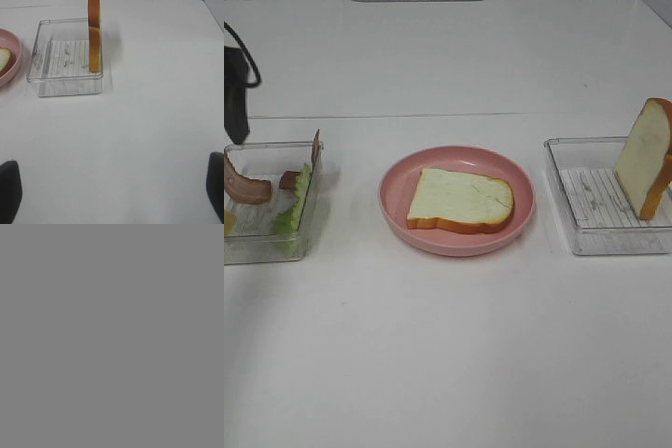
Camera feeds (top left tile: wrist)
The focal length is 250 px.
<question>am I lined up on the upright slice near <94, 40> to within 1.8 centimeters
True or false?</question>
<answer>False.</answer>
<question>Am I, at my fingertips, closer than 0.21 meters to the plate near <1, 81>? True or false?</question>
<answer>False.</answer>
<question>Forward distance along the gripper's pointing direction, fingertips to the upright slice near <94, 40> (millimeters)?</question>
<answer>351 millimeters or so.</answer>
